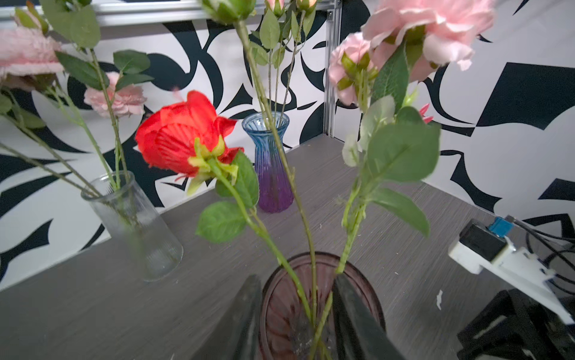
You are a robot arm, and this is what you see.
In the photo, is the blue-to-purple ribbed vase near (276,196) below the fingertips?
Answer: No.
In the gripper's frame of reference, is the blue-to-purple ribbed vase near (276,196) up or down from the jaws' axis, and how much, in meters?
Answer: It's 0.184 m down in the gripper's frame.
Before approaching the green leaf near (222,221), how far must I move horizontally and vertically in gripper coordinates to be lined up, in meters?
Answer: Shift 0.061 m left and 0.027 m down.
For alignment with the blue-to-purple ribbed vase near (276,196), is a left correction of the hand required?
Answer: Yes.
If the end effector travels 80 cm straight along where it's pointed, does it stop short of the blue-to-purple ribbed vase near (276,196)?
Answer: No.
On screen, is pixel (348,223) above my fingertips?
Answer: Yes.
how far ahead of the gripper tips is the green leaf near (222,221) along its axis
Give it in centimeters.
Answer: About 7.8 cm, forward only.
